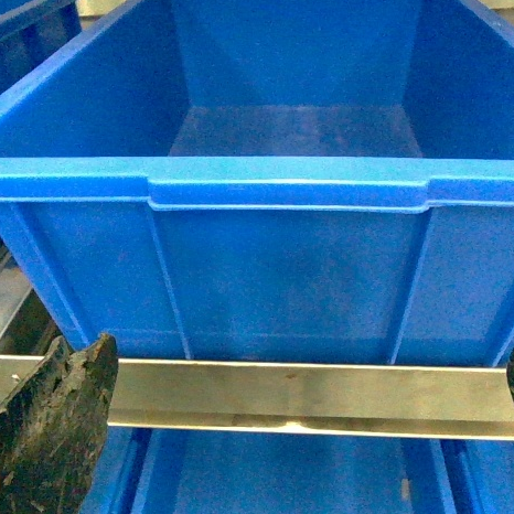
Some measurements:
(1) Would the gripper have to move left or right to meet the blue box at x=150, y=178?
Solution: Left.
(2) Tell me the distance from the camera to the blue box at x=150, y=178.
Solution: I'd estimate 0.182m.
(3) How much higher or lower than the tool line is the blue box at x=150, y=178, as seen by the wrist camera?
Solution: Jog 0.006m up.
